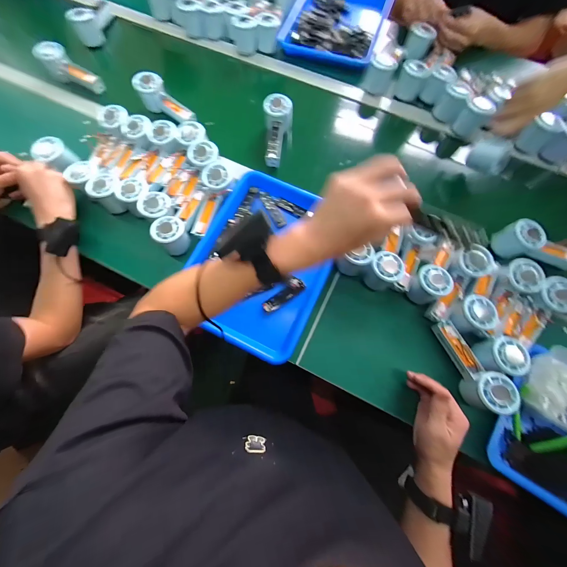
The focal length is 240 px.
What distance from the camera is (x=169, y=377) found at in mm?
247

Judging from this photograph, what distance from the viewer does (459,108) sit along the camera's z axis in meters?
0.556

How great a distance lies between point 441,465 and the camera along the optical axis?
1.123 ft

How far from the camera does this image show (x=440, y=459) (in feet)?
1.119

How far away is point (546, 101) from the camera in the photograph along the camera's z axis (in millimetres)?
452

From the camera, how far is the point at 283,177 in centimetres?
89.3

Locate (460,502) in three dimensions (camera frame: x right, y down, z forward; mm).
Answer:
(245, 304, 336)

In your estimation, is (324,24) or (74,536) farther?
(324,24)

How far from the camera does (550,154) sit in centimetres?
55.6

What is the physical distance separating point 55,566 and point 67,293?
49.2cm

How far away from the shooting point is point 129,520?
154 millimetres

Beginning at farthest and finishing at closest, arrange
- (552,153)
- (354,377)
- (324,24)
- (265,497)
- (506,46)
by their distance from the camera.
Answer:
1. (506,46)
2. (324,24)
3. (552,153)
4. (354,377)
5. (265,497)

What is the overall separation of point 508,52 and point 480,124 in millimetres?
548

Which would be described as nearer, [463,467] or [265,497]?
[265,497]

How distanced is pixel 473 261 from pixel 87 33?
1.097m

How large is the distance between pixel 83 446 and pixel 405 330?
481 mm

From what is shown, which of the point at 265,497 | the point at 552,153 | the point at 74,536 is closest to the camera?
the point at 74,536

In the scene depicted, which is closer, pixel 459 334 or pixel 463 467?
pixel 459 334

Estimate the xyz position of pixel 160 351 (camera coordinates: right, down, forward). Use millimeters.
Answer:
(-133, 73, 263)

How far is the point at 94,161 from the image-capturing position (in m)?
0.512

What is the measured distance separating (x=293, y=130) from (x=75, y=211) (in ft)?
2.205

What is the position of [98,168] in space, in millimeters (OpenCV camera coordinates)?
(-386, -240, 505)

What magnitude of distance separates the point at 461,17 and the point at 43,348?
114.8 centimetres
